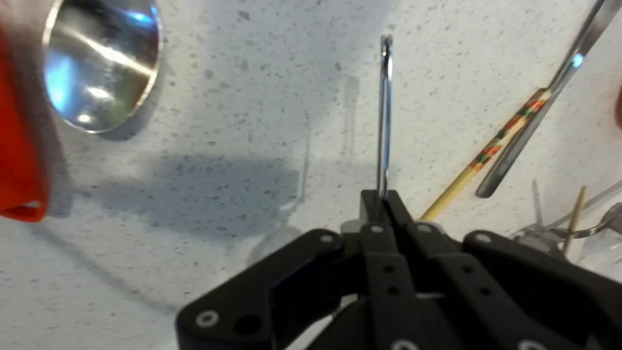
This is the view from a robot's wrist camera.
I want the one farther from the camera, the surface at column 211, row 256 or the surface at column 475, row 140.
The surface at column 475, row 140
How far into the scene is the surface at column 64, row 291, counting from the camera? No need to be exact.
20 cm
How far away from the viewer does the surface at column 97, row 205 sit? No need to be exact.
18 cm
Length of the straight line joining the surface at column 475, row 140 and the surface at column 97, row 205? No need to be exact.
25 cm
